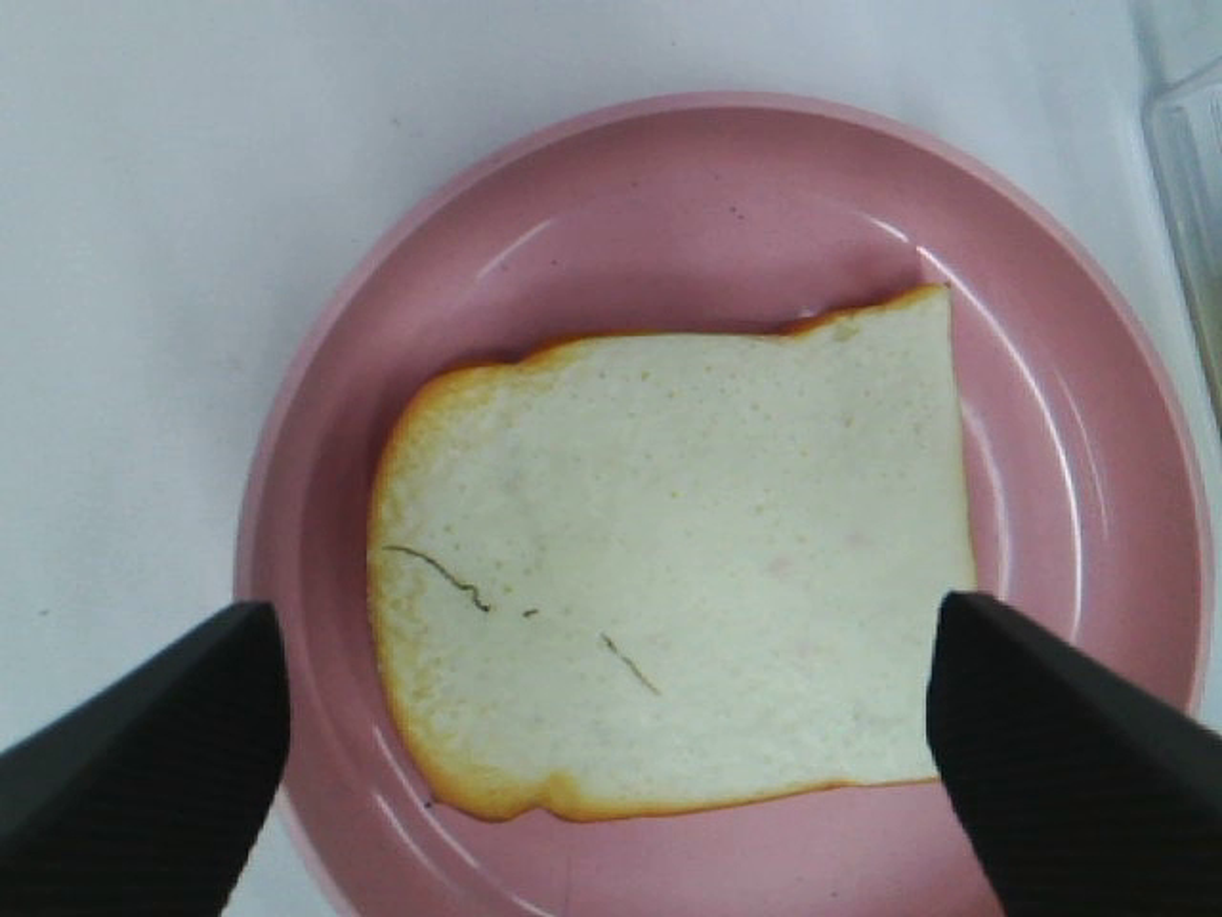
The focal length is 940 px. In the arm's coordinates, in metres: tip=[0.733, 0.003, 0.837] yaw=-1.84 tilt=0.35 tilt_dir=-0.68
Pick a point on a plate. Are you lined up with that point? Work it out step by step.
Plate: pixel (718, 211)
Spot straight below the gripper: (548, 557)
Error right in the picture: about 0.041 m
Error up in the picture: about 0.074 m
Picture right, in the arm's axes = (cos(yaw), sin(yaw)) = (cos(-1.84), sin(-1.84)) = (-0.266, -0.964)
Picture up, in the arm's axes = (-sin(yaw), cos(yaw)) = (0.964, -0.266)
Move = error right * picture right + error up * picture up = 0.041 * (-0.266, -0.964) + 0.074 * (0.964, -0.266) = (0.060, -0.059) m
New position = tip + move = (0.733, 0.003) + (0.060, -0.059) = (0.793, -0.056) m
Distance to move = sqrt(0.060^2 + (-0.059)^2) = 0.084 m
Lined up (within 0.02 m)? 0.084 >= 0.02, so no
